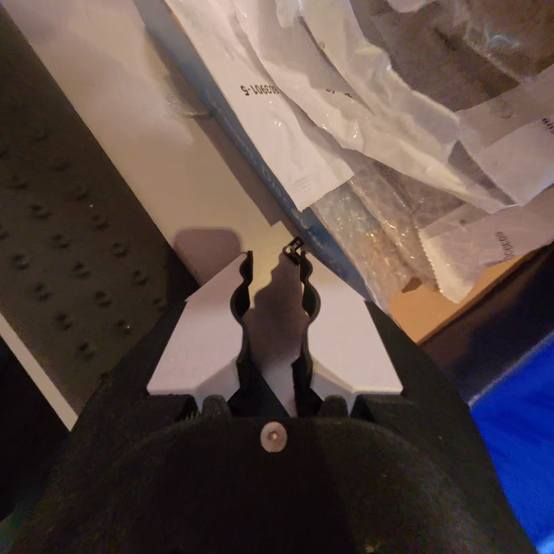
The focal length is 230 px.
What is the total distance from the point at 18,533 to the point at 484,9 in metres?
0.524

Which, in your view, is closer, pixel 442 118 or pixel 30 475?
pixel 442 118

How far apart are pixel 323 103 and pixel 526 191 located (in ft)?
0.346

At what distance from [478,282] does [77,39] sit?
1.138ft

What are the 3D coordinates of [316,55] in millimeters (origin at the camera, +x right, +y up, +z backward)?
(20, 111, -116)

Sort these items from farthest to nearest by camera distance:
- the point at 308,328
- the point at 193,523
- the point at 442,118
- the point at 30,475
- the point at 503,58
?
the point at 30,475 → the point at 503,58 → the point at 442,118 → the point at 308,328 → the point at 193,523

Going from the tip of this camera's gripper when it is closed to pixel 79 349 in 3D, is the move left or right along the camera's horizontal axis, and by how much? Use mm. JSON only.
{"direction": "left", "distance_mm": 118}

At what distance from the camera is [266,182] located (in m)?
0.166

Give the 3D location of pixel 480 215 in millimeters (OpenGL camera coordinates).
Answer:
(117, 35, -134)

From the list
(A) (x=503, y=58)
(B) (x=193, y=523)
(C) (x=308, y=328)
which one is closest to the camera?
(B) (x=193, y=523)

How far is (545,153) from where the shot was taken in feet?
0.370

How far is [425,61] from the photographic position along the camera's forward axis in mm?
130

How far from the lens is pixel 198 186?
0.169 metres

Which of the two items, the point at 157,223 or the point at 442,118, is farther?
the point at 157,223

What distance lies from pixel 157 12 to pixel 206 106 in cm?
4.9

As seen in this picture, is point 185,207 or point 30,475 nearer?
point 185,207

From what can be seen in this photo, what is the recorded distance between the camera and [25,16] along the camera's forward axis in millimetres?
159

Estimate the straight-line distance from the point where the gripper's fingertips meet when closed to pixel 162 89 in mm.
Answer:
147

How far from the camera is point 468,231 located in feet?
0.450

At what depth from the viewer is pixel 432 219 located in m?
0.137

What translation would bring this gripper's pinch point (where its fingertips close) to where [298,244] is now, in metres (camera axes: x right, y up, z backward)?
(0.015, 0.009, -0.019)

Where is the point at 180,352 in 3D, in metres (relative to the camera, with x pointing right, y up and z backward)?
(-0.030, -0.023, -0.072)

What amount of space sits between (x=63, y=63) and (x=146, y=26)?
0.207 ft

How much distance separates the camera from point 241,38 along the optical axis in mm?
116

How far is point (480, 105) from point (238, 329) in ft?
0.532

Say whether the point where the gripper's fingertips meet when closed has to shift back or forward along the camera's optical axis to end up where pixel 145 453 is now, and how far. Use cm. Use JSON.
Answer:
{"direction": "back", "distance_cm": 10.6}

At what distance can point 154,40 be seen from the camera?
16.7 centimetres
